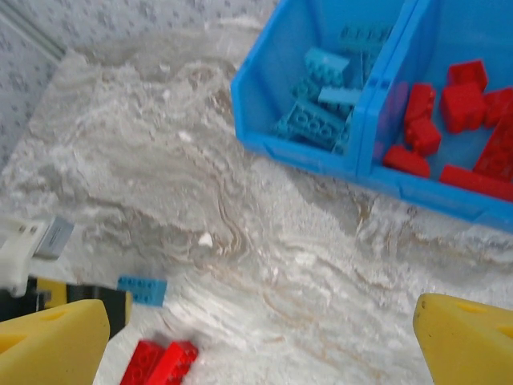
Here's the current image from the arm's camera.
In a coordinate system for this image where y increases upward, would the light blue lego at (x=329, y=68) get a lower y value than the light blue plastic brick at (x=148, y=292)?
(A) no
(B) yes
A
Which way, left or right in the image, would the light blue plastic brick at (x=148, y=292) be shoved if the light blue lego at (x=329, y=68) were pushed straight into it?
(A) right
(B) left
B
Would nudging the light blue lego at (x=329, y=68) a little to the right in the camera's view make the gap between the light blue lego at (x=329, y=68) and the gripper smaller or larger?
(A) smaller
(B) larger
B
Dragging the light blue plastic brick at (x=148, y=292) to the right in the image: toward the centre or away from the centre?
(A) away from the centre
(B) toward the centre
B
